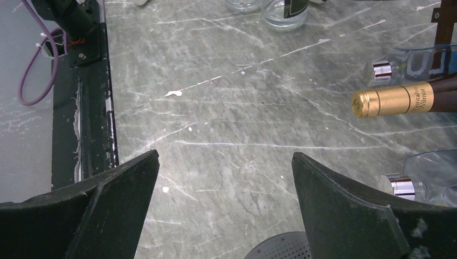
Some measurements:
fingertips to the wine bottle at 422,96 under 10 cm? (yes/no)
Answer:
no
